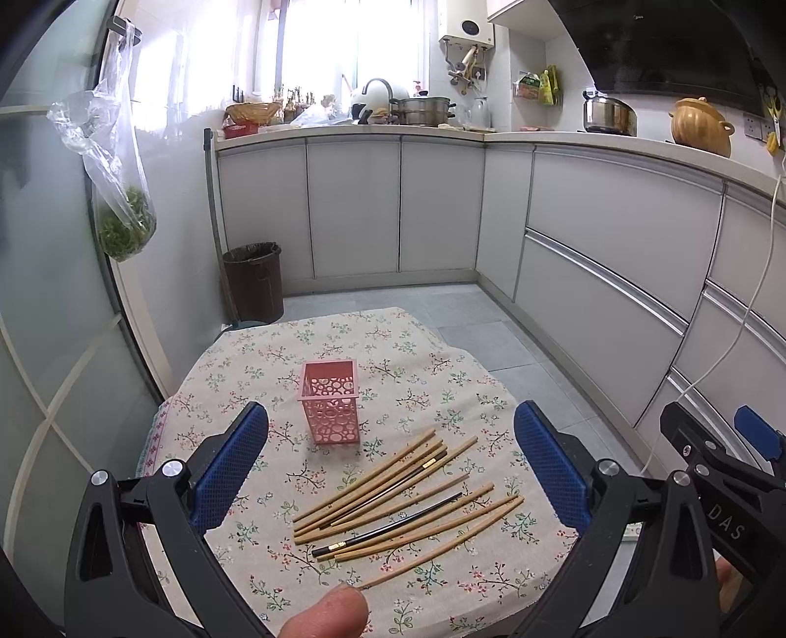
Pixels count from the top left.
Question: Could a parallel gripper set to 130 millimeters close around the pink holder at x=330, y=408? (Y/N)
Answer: Y

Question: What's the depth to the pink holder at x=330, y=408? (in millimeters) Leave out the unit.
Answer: 369

